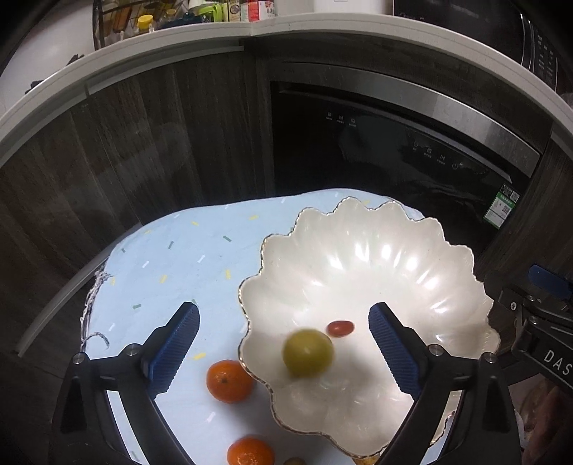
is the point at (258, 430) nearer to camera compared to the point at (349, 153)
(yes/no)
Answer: Yes.
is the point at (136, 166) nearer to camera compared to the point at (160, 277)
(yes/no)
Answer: No.
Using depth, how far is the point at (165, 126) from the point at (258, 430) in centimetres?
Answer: approx 52.0 centimetres
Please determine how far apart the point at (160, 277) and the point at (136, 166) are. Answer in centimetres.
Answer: About 25.3 centimetres apart.
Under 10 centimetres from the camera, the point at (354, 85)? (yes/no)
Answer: No.
